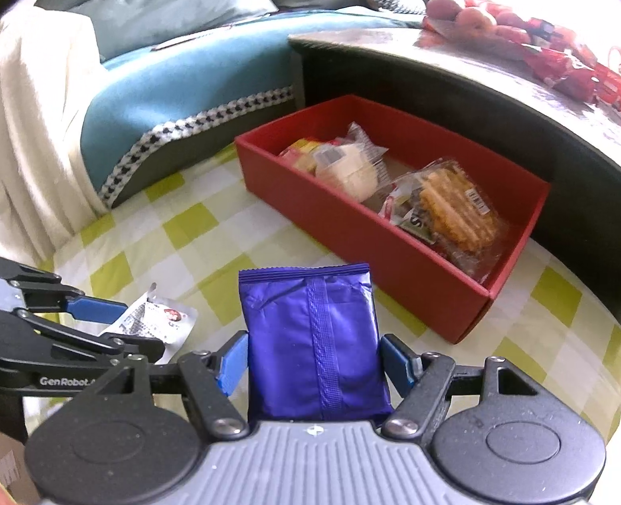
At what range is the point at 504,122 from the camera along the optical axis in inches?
9.37

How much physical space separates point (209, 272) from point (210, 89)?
252 millimetres

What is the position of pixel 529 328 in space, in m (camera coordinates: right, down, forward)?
(0.196, 0.064, 0.207)

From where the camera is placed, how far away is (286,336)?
0.129 meters

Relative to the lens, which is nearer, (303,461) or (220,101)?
(303,461)

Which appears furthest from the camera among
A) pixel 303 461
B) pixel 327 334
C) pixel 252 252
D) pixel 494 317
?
pixel 252 252

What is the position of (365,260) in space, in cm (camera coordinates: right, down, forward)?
(4.5, 0.7, 24.2)

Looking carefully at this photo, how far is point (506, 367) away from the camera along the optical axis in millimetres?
72

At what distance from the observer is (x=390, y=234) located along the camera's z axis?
200mm

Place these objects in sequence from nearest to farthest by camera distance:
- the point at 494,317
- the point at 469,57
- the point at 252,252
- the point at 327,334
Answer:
1. the point at 327,334
2. the point at 494,317
3. the point at 252,252
4. the point at 469,57

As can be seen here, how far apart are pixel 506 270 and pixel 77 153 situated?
1.477ft

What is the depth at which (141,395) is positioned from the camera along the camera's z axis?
2.38 inches

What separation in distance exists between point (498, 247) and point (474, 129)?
5.39 inches

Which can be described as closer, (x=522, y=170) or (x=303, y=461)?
(x=303, y=461)

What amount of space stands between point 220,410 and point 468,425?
0.183ft

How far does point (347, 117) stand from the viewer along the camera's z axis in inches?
15.20

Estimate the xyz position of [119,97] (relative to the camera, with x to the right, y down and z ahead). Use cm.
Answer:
(-23.7, -19.8, 27.9)

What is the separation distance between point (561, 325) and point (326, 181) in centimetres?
26.6

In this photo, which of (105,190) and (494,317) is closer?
(494,317)

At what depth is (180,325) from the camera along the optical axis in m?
0.201

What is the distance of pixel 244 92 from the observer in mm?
381

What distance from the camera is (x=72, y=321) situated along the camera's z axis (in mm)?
249

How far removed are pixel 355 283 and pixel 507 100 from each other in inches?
9.75
